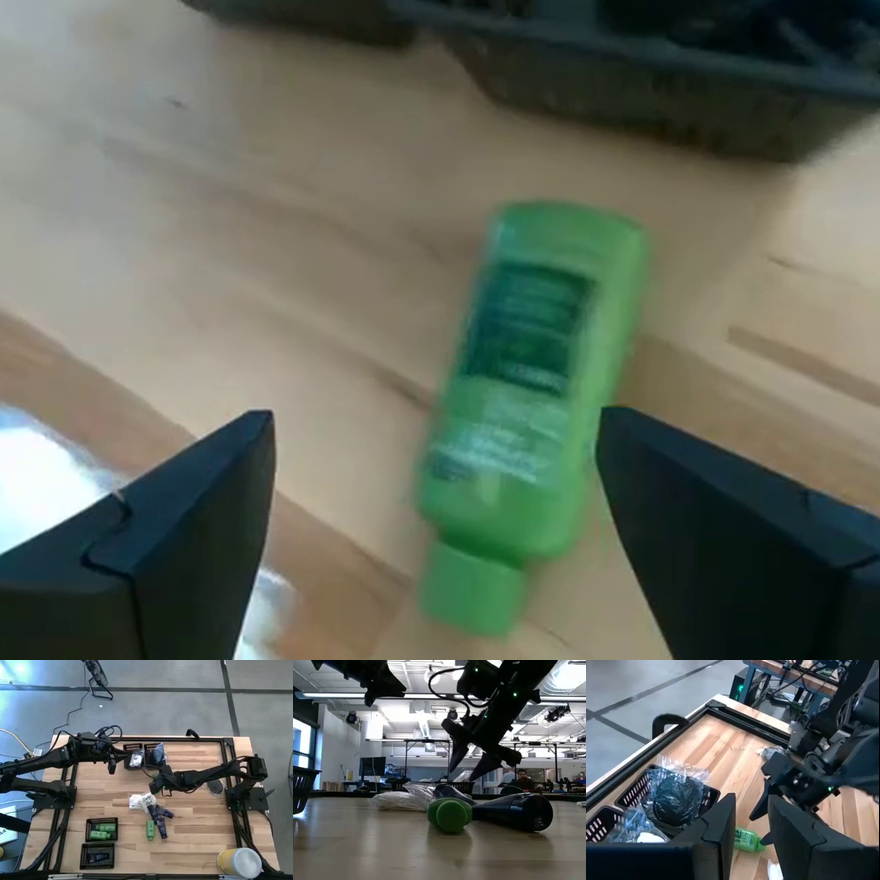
(1) What's the depth to the green tube near (x=520, y=404)?
Solution: 5.8 in.
(2) Camera-wise, the surface at (x=848, y=532) or the surface at (x=720, y=412), which is closer?
Solution: The surface at (x=848, y=532).
(3) Need the farther of the surface at (x=650, y=384) and the surface at (x=210, y=235) from the camera.
Solution: The surface at (x=210, y=235).
(4) What's the depth to the surface at (x=400, y=392)?
Solution: 7.1 in.
(5) Give me the direct distance from the surface at (x=848, y=532) to the green tube near (x=520, y=404).
Solution: 3.3 in.
(6) How much more distant than the surface at (x=254, y=521) is the surface at (x=275, y=410)?
Solution: 3.7 in.
